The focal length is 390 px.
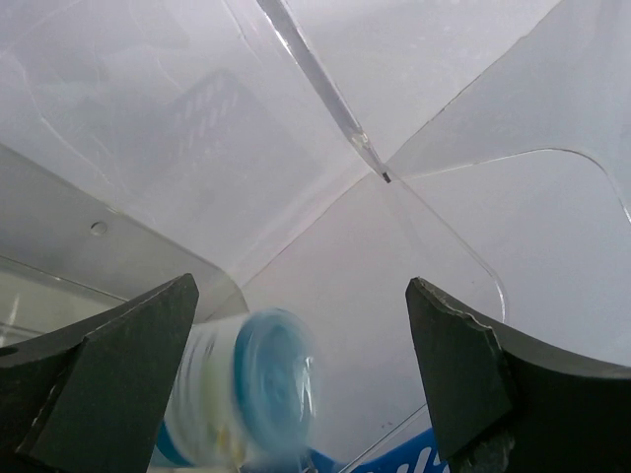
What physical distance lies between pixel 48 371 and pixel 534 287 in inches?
20.34

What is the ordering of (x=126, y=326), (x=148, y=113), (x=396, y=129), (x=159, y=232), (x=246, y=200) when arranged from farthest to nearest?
(x=396, y=129) > (x=246, y=200) > (x=159, y=232) > (x=148, y=113) > (x=126, y=326)

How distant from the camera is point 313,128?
500 mm

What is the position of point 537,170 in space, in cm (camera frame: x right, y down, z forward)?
(29.8, -9.6, 51.4)

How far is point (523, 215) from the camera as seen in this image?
0.504 meters

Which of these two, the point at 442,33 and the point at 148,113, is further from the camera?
the point at 442,33

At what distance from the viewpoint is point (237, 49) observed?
14.93 inches

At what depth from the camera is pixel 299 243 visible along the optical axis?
63.9 centimetres

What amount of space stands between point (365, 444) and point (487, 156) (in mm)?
423

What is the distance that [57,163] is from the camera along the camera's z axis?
359 mm

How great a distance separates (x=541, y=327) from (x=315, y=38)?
1.382 ft

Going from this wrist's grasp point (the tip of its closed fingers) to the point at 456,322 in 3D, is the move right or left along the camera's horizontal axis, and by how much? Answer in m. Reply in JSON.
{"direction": "right", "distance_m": 0.042}

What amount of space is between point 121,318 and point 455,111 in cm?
57.5

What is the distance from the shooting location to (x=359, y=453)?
49.3 cm

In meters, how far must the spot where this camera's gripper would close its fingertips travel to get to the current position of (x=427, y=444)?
0.301

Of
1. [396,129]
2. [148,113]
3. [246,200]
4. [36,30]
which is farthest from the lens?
[396,129]

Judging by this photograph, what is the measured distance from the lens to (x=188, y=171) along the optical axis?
1.457 ft

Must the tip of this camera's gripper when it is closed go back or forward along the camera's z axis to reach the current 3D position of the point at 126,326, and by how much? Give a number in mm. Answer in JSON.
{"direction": "back", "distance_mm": 53}

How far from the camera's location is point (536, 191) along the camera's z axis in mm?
506

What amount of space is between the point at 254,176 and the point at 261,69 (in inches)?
5.44

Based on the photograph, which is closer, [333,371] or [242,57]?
[242,57]

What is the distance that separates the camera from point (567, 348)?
437 mm

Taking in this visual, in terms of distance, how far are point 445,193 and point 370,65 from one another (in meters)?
0.212

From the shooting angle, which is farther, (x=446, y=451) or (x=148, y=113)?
(x=148, y=113)

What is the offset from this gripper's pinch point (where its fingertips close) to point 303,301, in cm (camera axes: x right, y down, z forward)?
(-1.3, 7.5, 45.5)

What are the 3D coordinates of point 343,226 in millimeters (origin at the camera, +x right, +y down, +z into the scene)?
(44, -26, 620)

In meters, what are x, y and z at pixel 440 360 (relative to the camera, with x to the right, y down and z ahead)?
(0.035, 0.033, 0.109)
